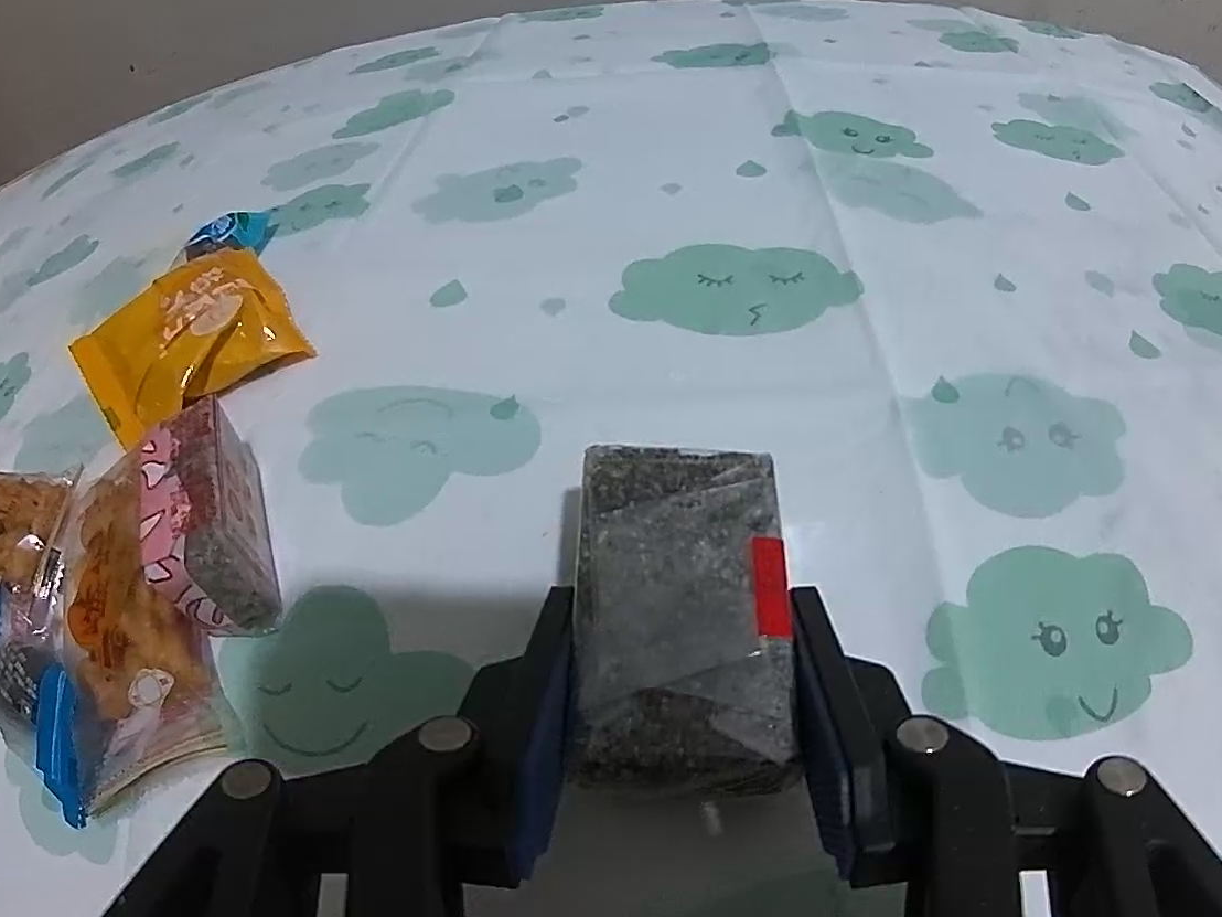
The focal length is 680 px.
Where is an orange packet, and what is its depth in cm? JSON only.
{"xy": [211, 323], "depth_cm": 16.8}
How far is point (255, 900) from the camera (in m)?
0.04
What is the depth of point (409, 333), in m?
0.19
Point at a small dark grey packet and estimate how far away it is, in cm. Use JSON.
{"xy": [683, 692], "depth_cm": 9.3}
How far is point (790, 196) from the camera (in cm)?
23.1
